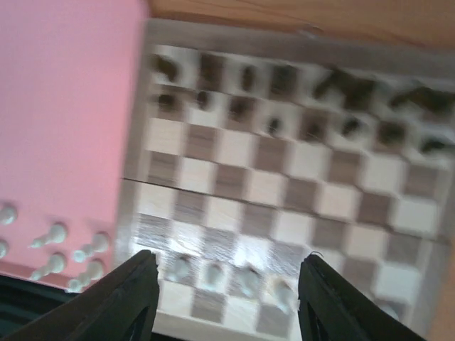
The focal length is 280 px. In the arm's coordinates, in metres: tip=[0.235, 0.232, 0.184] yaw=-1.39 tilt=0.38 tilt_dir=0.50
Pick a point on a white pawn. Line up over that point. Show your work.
White pawn: at (57, 234)
Spot straight below the gripper: (253, 195)
Offset right in the image ≈ -0.205 m
Offset up in the image ≈ -0.051 m
Image right, in the arm's axes = (cos(yaw), sin(yaw)) = (cos(-1.39), sin(-1.39)) = (0.180, -0.984)
Image up, in the arm's axes = (-sin(yaw), cos(yaw)) = (0.984, 0.180)
Move = offset right * image right + offset up * image up = -0.205 * (0.180, -0.984) + (-0.051) * (0.984, 0.180) = (-0.087, 0.193) m
Target = tip + move = (0.235, 0.232) + (-0.087, 0.193) = (0.148, 0.425) m
Distance to move = sqrt((-0.087)^2 + 0.193^2) = 0.212 m
Lined up before the move (within 0.02 m)? 0.212 >= 0.02, so no
